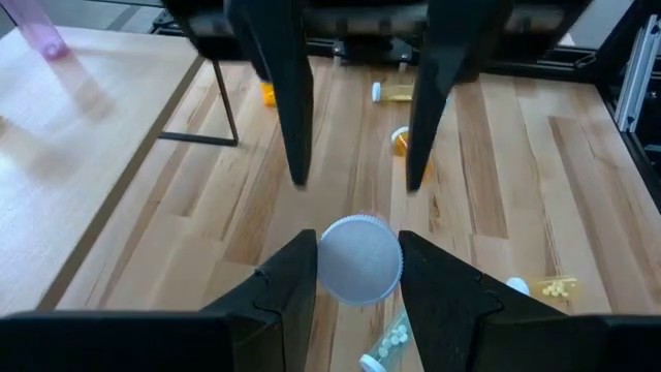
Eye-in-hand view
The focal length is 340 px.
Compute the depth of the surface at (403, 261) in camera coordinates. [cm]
9.8 centimetres

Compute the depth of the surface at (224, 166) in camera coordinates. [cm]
41.8 centimetres

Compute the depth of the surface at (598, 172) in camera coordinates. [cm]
42.0 centimetres

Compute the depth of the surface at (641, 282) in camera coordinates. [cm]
33.6 centimetres

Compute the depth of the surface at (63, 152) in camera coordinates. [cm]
23.8 centimetres

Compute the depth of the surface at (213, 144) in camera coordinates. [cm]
44.0 centimetres

